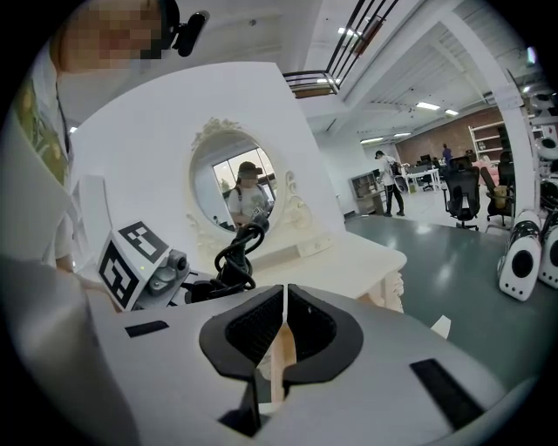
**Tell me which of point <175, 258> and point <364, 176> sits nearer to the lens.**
Point <175, 258>

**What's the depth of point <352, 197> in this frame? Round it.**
343 cm

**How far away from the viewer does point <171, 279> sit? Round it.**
12 cm

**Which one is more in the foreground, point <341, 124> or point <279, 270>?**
Point <279, 270>

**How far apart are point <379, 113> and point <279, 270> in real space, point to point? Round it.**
436 cm

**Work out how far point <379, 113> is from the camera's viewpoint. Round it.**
238 cm

